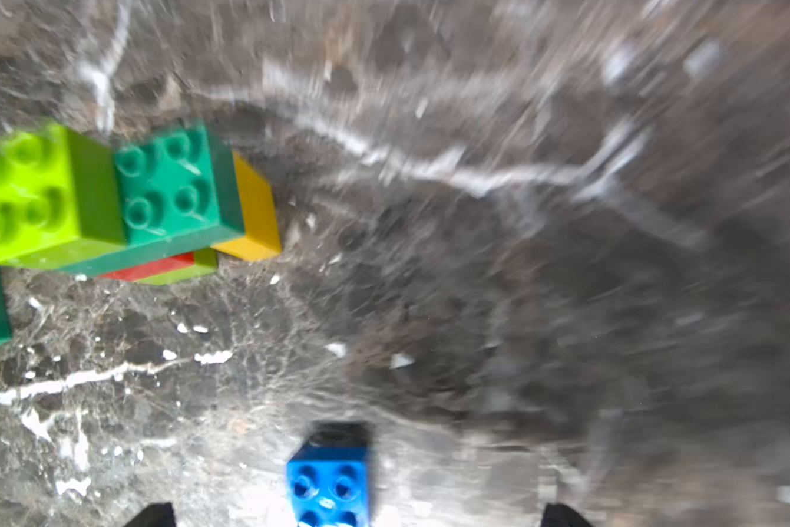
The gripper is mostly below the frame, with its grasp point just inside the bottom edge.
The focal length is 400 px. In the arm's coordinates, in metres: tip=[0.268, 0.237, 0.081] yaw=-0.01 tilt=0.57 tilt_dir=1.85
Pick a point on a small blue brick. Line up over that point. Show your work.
Small blue brick: pixel (329, 489)
Spot straight below the gripper: (388, 433)
Gap right in the picture ≈ -0.020 m
Gap up in the picture ≈ -0.015 m
Picture right, in the arm's axes = (cos(yaw), sin(yaw)) = (cos(-0.01), sin(-0.01)) = (1.000, -0.010)
Picture up, in the arm's axes = (-sin(yaw), cos(yaw)) = (0.010, 1.000)
Move = gap right * picture right + gap up * picture up = -0.020 * (1.000, -0.010) + (-0.015) * (0.010, 1.000) = (-0.020, -0.015) m
Target = tip + move = (0.268, 0.237) + (-0.020, -0.015) = (0.248, 0.222) m
Distance to move = sqrt((-0.020)^2 + (-0.015)^2) = 0.025 m
Already lined up (within 0.02 m)? 0.025 >= 0.02, so no
